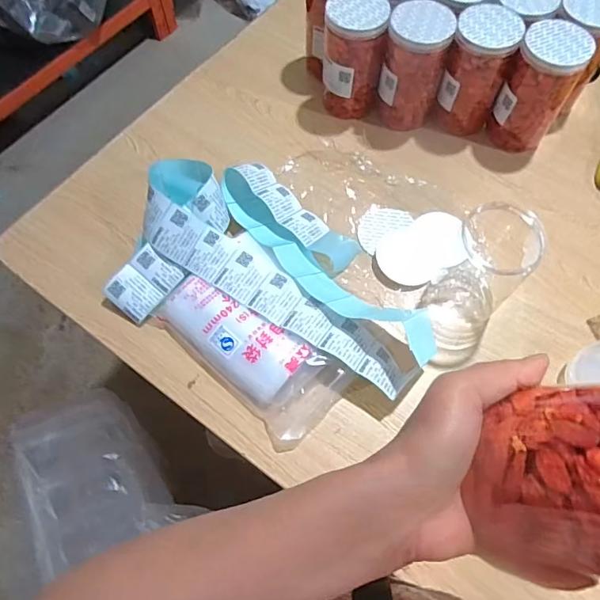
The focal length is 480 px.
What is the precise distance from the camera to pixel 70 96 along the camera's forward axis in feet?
5.36

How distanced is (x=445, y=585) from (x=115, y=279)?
496 millimetres

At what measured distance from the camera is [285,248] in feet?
1.97

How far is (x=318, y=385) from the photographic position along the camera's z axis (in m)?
0.54

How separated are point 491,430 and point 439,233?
1.446 feet

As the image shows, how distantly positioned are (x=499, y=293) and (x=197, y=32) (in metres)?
1.78

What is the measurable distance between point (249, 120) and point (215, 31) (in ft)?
4.87

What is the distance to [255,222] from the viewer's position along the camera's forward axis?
0.63 meters

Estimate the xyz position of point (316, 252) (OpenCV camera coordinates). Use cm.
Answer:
(2.1, -6.2, 62.1)

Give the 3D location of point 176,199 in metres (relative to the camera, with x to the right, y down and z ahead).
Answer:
(-0.159, -0.130, 0.615)

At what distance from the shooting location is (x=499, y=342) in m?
0.57

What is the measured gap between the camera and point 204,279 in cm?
57.5

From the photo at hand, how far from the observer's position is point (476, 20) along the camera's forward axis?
603 mm

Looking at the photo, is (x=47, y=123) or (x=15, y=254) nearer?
(x=15, y=254)

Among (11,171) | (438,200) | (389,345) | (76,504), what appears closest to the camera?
(389,345)

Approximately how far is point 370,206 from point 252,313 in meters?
0.23

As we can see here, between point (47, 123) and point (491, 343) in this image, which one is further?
point (47, 123)

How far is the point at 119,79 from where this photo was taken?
5.707 feet

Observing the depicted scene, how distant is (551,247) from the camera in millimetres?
636

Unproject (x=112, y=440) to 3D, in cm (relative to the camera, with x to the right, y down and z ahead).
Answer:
(-30.7, 23.0, 78.2)

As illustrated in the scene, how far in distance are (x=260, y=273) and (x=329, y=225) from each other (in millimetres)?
132

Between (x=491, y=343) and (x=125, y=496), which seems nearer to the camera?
(x=491, y=343)

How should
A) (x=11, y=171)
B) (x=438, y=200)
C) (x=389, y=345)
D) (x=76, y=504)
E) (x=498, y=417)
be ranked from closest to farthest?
(x=498, y=417) → (x=389, y=345) → (x=438, y=200) → (x=76, y=504) → (x=11, y=171)
